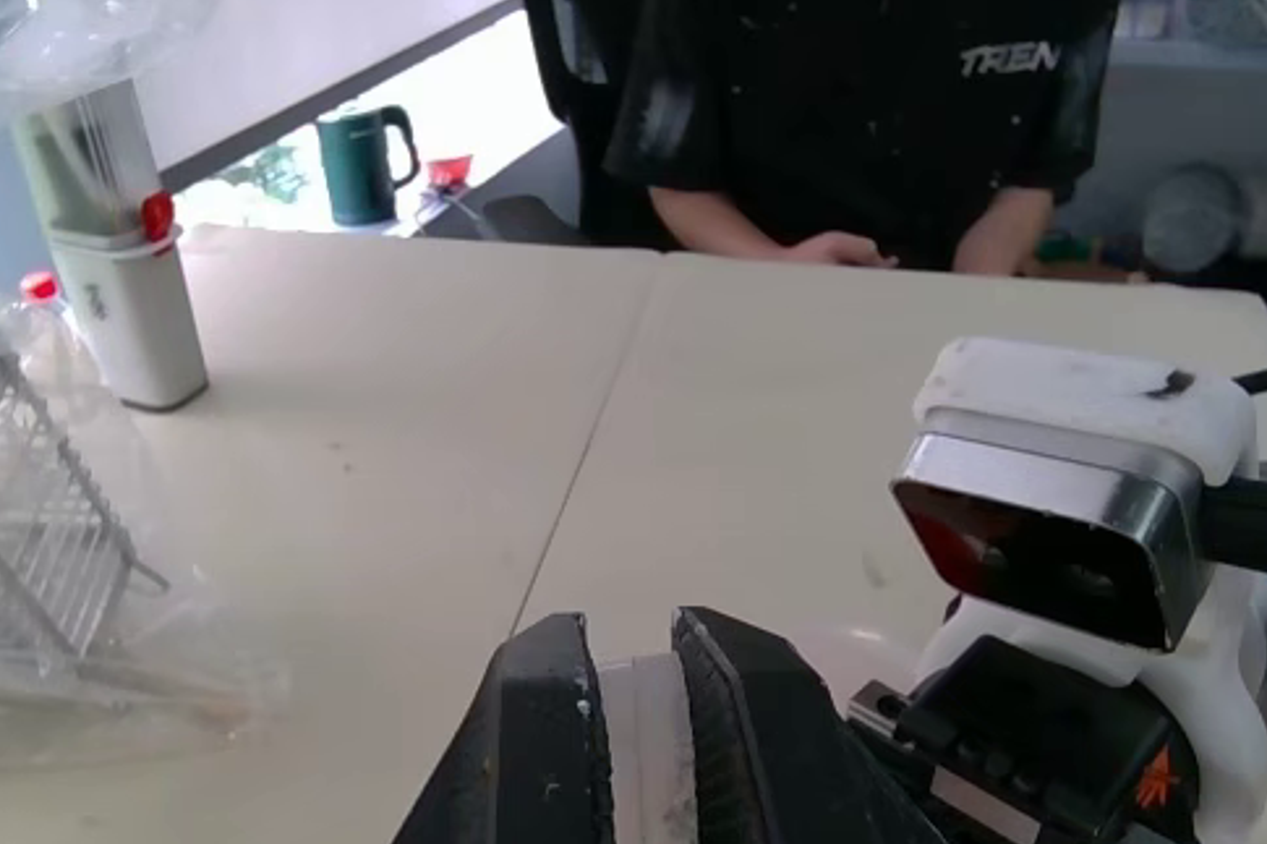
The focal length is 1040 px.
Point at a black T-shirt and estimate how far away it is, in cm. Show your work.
Pixel: (978, 69)
Opposite edges: (625, 101), (1098, 101)
Size in the image = 1098 - 625 = 473 px
True size ~ 44.8 cm
Depth = focal length * true size / size in the image = 1040 * 44.8 / 473 = 98.5 cm
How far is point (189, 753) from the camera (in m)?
0.386
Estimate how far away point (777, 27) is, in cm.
93.4
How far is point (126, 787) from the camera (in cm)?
37.6
